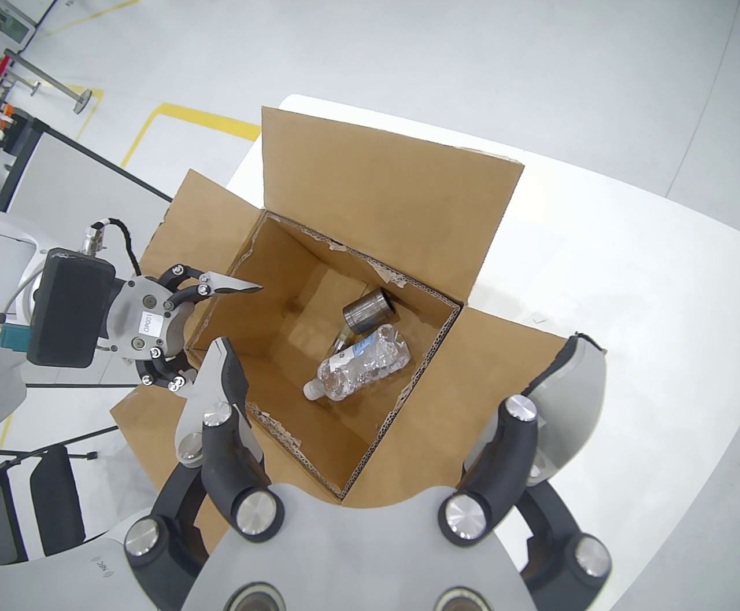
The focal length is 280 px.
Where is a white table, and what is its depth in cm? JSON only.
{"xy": [607, 244], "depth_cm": 36.9}
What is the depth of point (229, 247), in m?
0.39
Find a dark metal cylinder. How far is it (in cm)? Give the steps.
Pixel: (368, 308)
Endpoints: (346, 322), (390, 300)
Apparent span = √((390 - 346)² + (322 - 300)²) = 49 px
Physical span ≈ 7.7 cm
Depth = focal length · physical span / apparent span = 280 · 7.7 / 49 = 44.0 cm
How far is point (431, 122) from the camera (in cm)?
121.7
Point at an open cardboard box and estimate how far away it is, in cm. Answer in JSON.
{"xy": [376, 174], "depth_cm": 26.6}
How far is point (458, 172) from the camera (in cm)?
21.9
